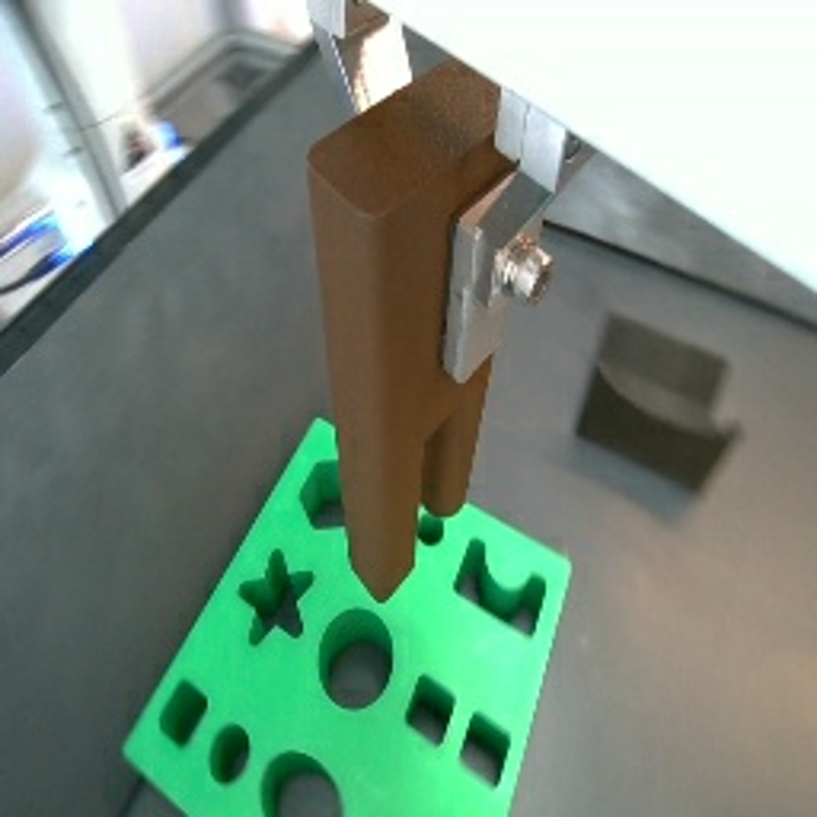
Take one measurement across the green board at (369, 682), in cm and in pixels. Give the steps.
Actual size ≈ 22.9 cm
Edges: (214, 594), (519, 768)
Size in the image = sqrt((519 - 214)^2 + (768 - 594)^2) = 351 px
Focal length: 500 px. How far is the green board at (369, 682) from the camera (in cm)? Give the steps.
Depth = focal length * actual size / size in the image = 500 * 22.9 / 351 = 32.6 cm
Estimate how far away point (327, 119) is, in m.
0.517
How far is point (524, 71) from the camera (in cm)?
8.2
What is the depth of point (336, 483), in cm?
44.2
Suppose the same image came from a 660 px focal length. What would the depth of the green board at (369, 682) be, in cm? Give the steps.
Depth = focal length * actual size / size in the image = 660 * 22.9 / 351 = 43.1 cm
